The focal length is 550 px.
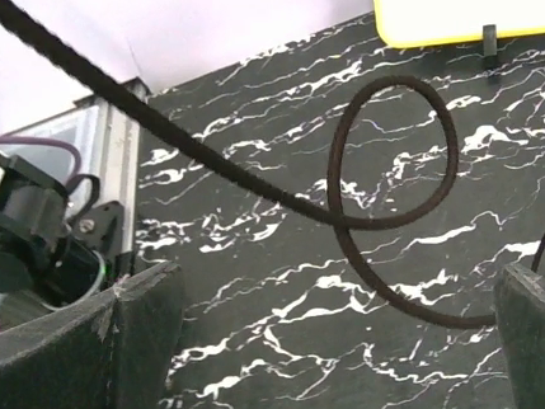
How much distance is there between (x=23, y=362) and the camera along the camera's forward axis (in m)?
0.09

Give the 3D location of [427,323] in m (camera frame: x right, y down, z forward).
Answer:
(0.117, 0.090, 0.403)

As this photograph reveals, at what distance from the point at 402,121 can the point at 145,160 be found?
297 mm

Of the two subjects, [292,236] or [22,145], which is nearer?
[292,236]

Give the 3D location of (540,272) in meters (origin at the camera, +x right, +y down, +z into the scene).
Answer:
(0.202, 0.052, 0.389)

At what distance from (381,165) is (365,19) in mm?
241

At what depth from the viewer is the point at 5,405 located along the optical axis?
82mm

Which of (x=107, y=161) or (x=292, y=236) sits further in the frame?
(x=107, y=161)

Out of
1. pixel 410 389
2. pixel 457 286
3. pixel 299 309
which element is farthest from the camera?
pixel 299 309

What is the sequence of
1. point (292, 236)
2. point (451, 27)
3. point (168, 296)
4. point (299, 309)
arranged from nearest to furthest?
point (168, 296) → point (299, 309) → point (292, 236) → point (451, 27)

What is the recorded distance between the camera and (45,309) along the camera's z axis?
54.5 cm

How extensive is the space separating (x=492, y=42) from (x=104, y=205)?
0.43 metres

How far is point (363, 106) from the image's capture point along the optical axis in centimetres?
57.0

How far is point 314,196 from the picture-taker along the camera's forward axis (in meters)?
0.53

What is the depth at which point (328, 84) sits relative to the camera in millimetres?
615

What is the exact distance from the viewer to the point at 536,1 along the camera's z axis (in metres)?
0.50

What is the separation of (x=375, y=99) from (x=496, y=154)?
0.493 feet

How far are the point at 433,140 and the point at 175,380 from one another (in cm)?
31.0

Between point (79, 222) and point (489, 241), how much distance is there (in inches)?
16.66

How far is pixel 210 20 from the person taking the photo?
0.70 m

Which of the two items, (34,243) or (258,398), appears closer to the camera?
(258,398)

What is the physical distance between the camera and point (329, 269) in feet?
1.53

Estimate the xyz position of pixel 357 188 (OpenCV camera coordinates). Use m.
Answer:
(0.080, -0.015, 0.509)
